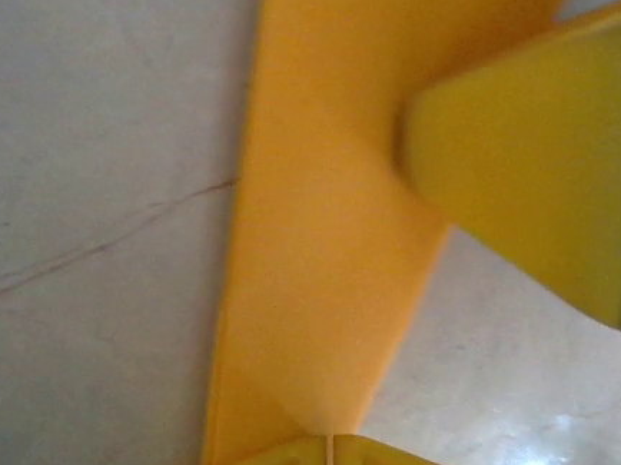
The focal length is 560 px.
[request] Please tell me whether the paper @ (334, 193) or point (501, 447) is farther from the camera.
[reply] point (501, 447)
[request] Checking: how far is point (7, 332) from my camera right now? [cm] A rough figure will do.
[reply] 6 cm
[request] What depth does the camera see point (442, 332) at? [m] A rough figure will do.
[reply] 0.11 m
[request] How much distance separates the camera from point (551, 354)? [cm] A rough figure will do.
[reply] 14 cm
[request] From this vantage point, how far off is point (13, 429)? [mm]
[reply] 65 mm
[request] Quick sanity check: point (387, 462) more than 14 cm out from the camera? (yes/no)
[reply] no
